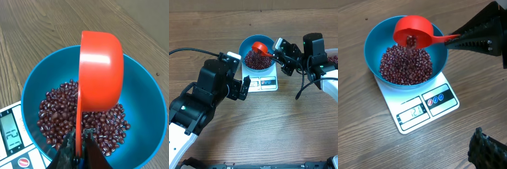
Left of the end effector or right of it, where's the blue bowl at [372, 51]? Reply in plain English. The blue bowl at [372, 51] lies to the gripper's left.
How far should the end effector advance along its axis to be level with the blue bowl at [372, 51] (millimetres)? Reply in plain English. Ignoring sideways offset, the blue bowl at [372, 51] is ahead of the fingertips along the gripper's axis by 255 millimetres.
